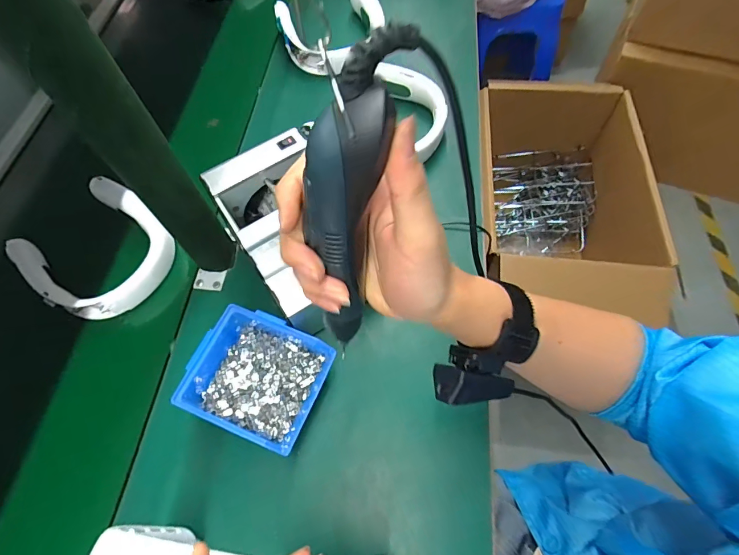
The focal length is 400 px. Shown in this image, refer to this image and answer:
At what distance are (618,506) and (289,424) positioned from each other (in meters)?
0.40

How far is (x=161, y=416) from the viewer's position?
1.474 feet

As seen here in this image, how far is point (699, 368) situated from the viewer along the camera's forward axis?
30.3cm

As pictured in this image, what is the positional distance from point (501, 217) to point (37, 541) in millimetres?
1448

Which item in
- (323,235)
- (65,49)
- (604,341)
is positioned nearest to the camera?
(323,235)

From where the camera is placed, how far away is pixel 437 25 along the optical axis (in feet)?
2.82

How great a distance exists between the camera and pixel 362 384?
0.48m

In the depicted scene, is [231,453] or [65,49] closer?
[65,49]

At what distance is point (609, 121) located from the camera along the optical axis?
4.393 ft

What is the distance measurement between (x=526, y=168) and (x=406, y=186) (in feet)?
4.90

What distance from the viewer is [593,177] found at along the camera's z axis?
4.737 ft

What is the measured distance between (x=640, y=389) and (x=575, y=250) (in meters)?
1.29

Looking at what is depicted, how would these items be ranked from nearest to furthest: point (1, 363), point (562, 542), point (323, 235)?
1. point (323, 235)
2. point (562, 542)
3. point (1, 363)

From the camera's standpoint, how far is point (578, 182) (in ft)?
4.80

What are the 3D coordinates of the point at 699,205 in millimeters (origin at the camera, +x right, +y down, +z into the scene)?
(1424, -309, 1758)

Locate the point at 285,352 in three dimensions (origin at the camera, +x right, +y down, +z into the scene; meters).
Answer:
(-0.101, 0.089, 0.474)

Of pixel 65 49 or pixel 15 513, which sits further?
pixel 15 513

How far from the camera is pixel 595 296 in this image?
43.40 inches

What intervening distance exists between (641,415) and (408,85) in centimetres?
57.3

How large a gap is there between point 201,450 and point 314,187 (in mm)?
364

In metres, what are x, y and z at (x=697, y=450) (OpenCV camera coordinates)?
(0.235, 0.125, 0.289)

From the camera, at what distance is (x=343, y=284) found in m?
0.26

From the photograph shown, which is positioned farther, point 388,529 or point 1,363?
point 1,363
